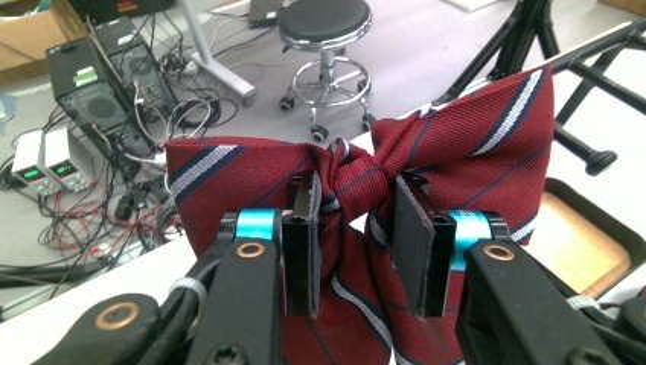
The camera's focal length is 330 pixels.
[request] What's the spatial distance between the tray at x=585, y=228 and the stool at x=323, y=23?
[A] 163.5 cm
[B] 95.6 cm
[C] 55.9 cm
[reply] B
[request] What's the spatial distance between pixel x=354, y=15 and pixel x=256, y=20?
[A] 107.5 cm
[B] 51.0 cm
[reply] A
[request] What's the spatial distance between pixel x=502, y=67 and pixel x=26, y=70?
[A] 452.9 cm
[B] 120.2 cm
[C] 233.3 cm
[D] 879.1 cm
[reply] C
